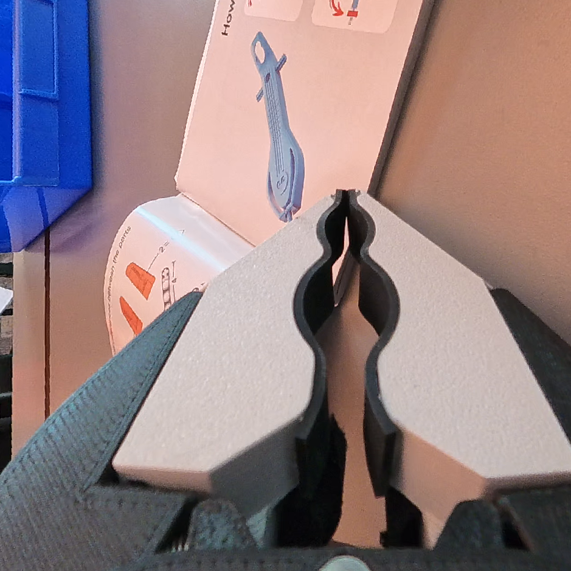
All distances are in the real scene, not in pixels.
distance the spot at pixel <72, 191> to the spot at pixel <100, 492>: 0.344 metres
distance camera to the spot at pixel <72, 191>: 0.373 metres
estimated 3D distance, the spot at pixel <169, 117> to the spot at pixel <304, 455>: 0.240 metres
